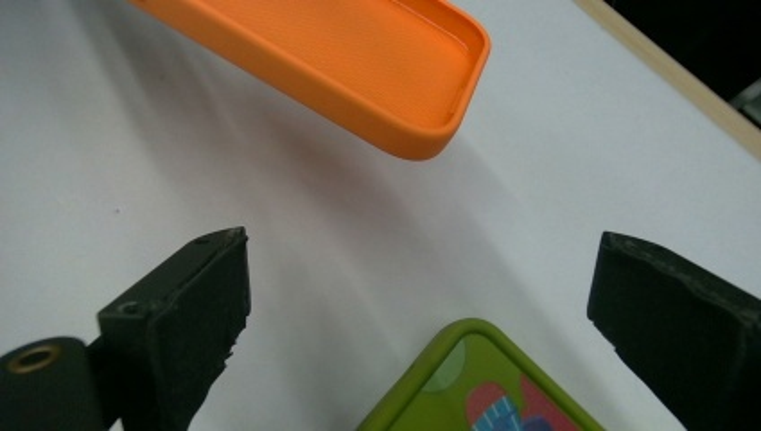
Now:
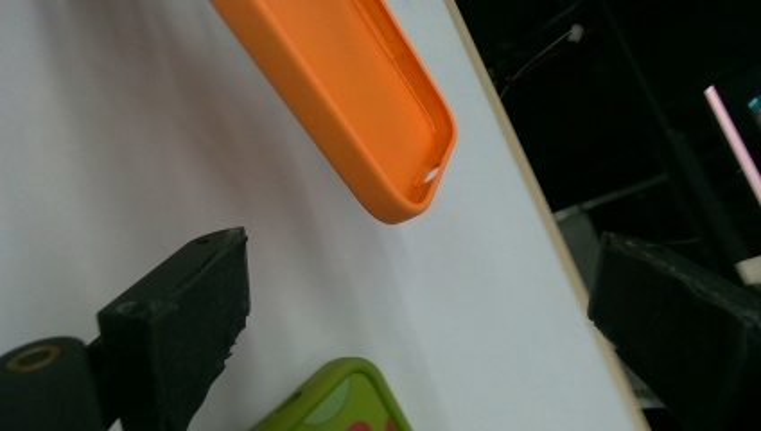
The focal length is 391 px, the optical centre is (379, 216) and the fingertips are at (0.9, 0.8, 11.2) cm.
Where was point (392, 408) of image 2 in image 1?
[522, 363]
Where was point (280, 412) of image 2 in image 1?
[400, 384]
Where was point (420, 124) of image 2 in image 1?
[452, 51]
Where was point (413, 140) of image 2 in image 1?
[445, 71]
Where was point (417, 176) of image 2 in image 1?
[453, 103]
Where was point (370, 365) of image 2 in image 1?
[484, 323]
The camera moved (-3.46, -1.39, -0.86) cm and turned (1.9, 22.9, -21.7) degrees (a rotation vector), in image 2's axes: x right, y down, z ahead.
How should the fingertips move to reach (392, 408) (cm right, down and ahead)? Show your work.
In image 1: (522, 363)
Lens distortion: small
With the camera's turn undone = (522, 363) rotated by (-1.9, -22.9, 21.7) degrees = (300, 385)
Shift in x = 300 - 392 = -92 px
Pixels from centre = 300 - 379 = -79 px
Depth = (focal length * move right - pixels from centre * move ahead) / shift = (391 * (-3.46) - (-79) * (-0.86)) / (-92) = (-1352.86 - 67.94) / (-92) = -1420.8 / (-92) = 15.4 cm
Right of the camera = (x - centre x) * depth / focal length = (392 - 379) * 15.4 / 391 = 0.5 cm
Down from the camera = (y - centre y) * depth / focal length = (408 - 216) * 15.4 / 391 = 7.6 cm
From the fingertips = (right, down, depth) - fingertips = (0.5, 7.6, 15.4) - (0.9, 0.8, 11.2) = (-0.4, 6.8, 4.2) cm
Between the fingers? no
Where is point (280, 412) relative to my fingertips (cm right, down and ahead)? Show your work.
In image 1: (400, 384)
Lens distortion: small
With the camera's turn undone = (400, 384) rotated by (-1.9, -22.9, 21.7) degrees = (164, 380)
Shift in x = 164 - 280 = -116 px
Pixels from centre = 164 - 379 = -215 px
Depth = (focal length * move right - pixels from centre * move ahead) / shift = (391 * (-3.46) - (-215) * (-0.86)) / (-116) = (-1352.86 - 184.9) / (-116) = -1537.76 / (-116) = 13.3 cm
Right of the camera = (x - centre x) * depth / focal length = (280 - 379) * 13.3 / 391 = -3.4 cm
Down from the camera = (y - centre y) * depth / focal length = (412 - 216) * 13.3 / 391 = 6.7 cm
From the fingertips = (right, down, depth) - fingertips = (-3.4, 6.7, 13.3) - (0.9, 0.8, 11.2) = (-4.3, 5.9, 2.1) cm
Between the fingers? no
